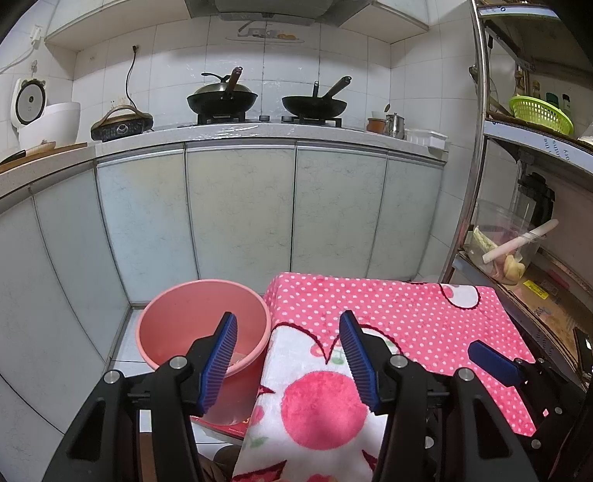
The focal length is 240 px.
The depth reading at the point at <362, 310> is 39.1 cm.
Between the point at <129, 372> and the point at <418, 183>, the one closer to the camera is the point at <129, 372>.
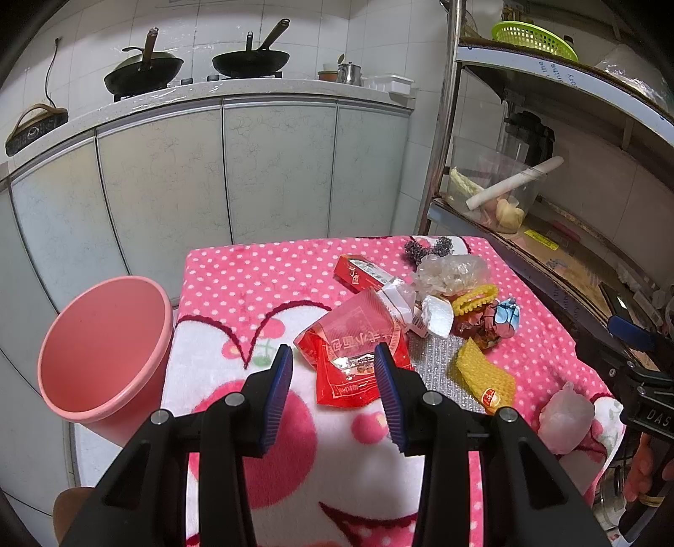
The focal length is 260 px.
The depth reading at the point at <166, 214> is 65.9 cm.
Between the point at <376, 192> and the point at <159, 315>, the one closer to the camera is the point at <159, 315>.
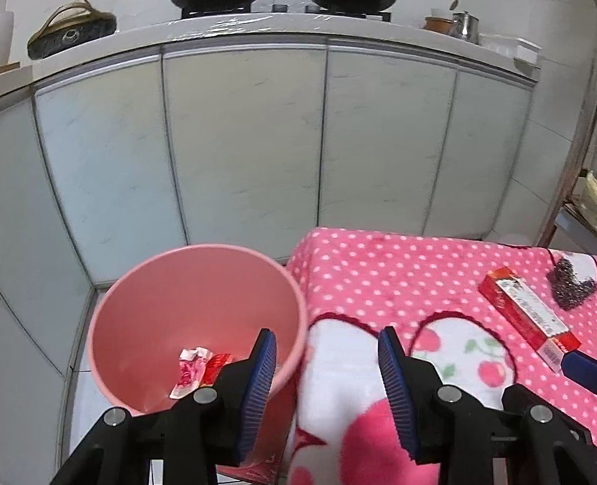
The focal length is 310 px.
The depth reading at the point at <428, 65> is 71.0 cm.
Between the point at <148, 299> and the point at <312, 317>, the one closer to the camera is the point at <312, 317>.
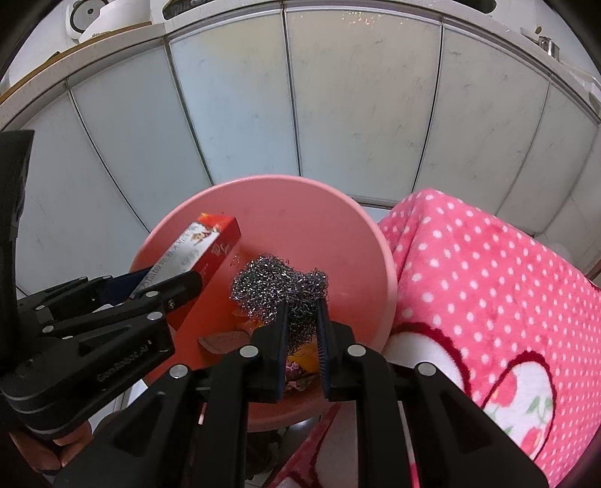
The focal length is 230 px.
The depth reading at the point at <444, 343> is 11.9 cm.
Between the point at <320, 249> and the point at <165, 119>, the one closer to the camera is the point at <320, 249>.
